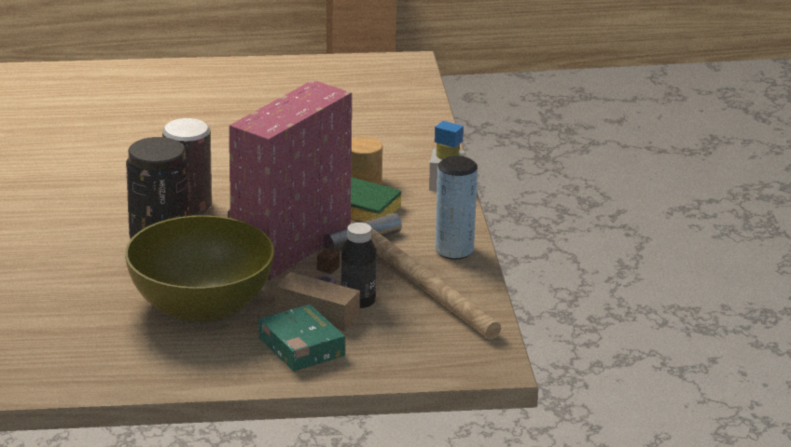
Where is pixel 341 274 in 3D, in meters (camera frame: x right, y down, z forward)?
(-0.069, 0.065, 2.848)

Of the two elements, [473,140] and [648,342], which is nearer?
[648,342]

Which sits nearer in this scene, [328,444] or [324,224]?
[324,224]

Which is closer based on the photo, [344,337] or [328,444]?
[344,337]

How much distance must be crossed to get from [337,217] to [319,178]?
3.40 inches

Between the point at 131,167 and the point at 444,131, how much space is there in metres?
0.459

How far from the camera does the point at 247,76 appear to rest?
3.467m

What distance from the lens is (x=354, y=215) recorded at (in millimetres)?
3057

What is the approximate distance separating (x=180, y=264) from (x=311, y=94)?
28.4 centimetres

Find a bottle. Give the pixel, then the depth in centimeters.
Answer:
[360,263], 282.2 centimeters

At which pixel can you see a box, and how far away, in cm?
(301,337), 273.2 cm

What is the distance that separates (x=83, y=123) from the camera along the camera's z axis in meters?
3.310

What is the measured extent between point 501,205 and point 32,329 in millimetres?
2434

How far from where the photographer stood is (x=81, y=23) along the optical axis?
5.498 metres

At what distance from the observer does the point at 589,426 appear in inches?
170.10

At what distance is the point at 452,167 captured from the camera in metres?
2.917

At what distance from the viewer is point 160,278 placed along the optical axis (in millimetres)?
2874

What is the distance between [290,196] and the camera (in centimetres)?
289.1

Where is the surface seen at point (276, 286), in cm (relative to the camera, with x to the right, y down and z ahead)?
(-15.2, 8.0, 282.3)
